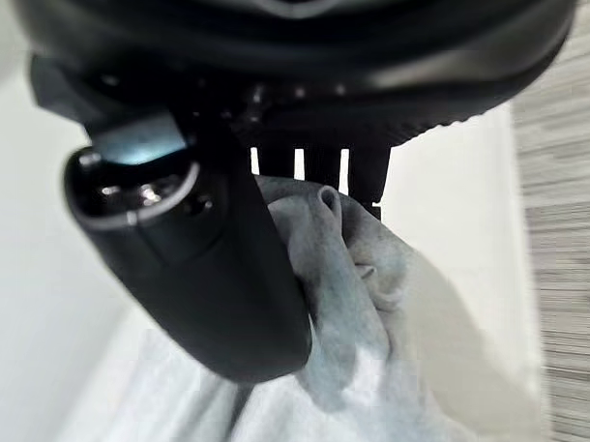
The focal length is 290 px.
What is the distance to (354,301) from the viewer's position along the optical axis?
80 mm

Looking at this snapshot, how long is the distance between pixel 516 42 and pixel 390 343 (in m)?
0.081

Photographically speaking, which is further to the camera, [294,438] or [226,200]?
[294,438]

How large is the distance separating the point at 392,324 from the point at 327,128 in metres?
0.063

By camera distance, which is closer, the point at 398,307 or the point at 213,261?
the point at 213,261

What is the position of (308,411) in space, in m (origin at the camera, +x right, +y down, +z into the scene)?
(0.006, 0.084, 0.126)

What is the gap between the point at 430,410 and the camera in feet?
0.373

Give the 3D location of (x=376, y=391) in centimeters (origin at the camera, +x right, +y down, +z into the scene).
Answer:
(2.6, 5.5, 9.3)

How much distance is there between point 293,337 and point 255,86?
0.063 meters

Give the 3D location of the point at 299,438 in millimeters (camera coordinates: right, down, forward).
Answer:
(2, 98, 128)

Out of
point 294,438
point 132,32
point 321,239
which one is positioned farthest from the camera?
point 294,438

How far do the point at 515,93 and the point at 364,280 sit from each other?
6.4cm

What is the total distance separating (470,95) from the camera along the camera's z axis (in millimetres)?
71

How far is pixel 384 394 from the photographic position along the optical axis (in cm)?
9.5

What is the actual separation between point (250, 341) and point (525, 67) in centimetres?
9.2

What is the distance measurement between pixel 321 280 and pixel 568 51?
39.76 inches

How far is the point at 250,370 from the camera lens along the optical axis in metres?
0.083

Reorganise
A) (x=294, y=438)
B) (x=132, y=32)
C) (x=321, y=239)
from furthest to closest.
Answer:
(x=294, y=438), (x=321, y=239), (x=132, y=32)

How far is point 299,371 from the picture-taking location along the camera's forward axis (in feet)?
0.304

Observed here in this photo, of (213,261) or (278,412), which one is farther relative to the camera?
(278,412)

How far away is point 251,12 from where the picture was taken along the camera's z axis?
0.158ft

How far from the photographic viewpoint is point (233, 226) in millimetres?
62

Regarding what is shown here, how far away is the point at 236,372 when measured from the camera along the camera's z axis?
0.084 m
